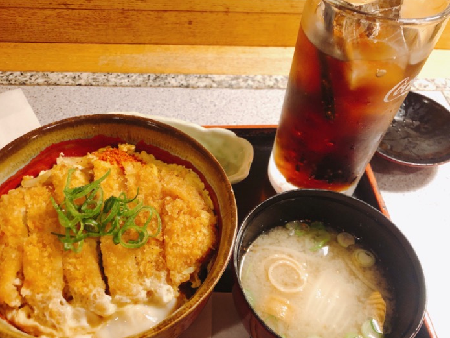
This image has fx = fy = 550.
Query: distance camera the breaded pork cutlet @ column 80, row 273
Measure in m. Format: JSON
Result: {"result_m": 0.289}
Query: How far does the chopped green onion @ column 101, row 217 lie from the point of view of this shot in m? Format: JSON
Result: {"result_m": 0.306}
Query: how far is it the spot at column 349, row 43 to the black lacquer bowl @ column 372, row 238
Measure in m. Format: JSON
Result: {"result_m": 0.119}
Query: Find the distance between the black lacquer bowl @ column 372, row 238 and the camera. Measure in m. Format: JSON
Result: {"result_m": 0.344}
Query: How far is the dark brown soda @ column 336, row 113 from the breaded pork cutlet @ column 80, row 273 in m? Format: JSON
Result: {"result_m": 0.179}
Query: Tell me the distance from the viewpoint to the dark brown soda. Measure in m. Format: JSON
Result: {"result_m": 0.339}
